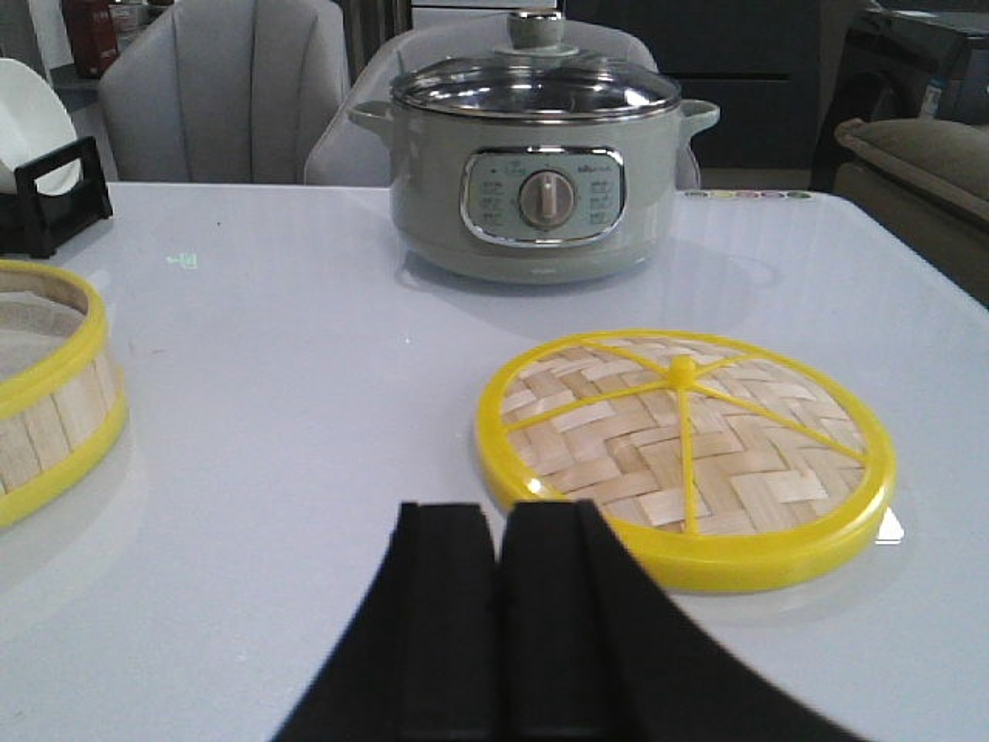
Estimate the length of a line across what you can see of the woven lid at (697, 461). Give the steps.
Actual span ≈ 20.1 cm
Edge pixels: (477, 434), (890, 486)
Apparent span = sqrt((890 - 477)^2 + (486 - 434)^2) = 416 px
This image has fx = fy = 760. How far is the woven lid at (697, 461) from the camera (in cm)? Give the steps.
Distance = focal length * actual span / apparent span = 760 * 20.1 / 416 = 36.7 cm
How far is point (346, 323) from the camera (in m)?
0.563
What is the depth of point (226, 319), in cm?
56.9
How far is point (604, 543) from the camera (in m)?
0.103
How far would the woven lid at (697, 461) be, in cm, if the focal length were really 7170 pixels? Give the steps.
Distance = focal length * actual span / apparent span = 7170 * 20.1 / 416 = 346.4 cm
